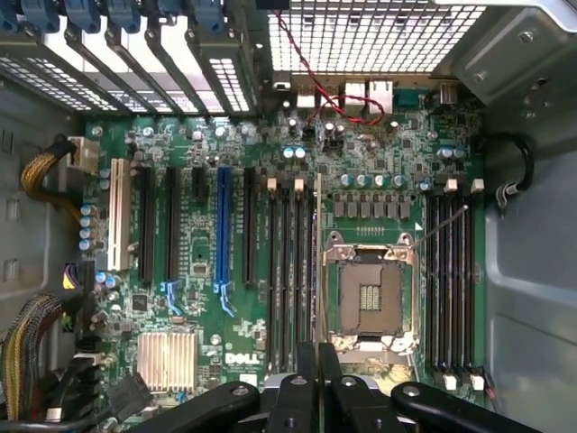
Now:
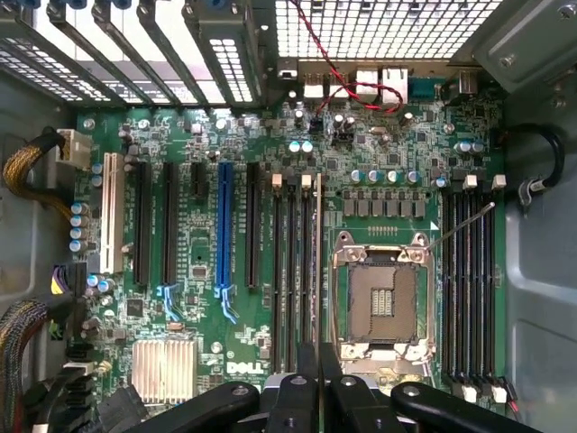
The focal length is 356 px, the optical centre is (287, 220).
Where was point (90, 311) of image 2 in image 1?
[98, 306]
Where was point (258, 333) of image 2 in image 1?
[254, 326]
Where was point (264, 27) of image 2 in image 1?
[259, 45]
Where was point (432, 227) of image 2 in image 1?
[416, 228]
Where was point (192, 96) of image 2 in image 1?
[193, 106]
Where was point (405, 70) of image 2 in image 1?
[390, 83]
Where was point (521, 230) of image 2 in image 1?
[499, 230]
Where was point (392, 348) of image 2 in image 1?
[379, 340]
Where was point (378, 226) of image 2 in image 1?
[366, 227]
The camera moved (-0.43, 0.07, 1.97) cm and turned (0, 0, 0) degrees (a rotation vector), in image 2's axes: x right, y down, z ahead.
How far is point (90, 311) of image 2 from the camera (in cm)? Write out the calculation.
In image 1: (98, 306)
Lens distortion: small
Corrected for the turn = (98, 306) rotated by (0, 0, 0) degrees = (98, 306)
Parallax in x = 98 - 90 = 8 px, too small to triangulate
Depth: about 26.3 cm
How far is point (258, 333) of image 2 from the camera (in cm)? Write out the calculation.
In image 1: (254, 326)
Lens distortion: small
Corrected for the turn = (254, 326) rotated by (0, 0, 0) degrees = (254, 326)
Parallax in y = 326 - 333 = -7 px, too small to triangulate
Depth: about 26.2 cm
